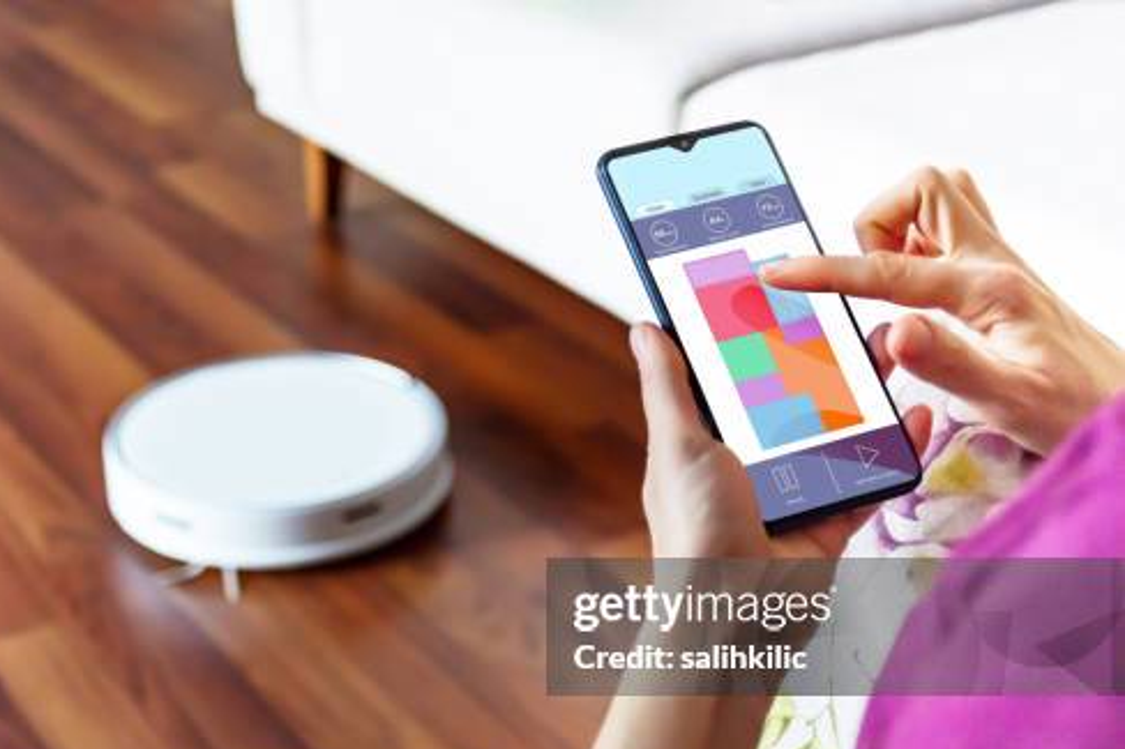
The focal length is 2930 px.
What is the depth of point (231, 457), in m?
2.89
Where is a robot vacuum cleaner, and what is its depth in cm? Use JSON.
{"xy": [275, 459], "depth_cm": 288.2}
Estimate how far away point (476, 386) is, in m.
3.20
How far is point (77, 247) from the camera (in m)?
3.64
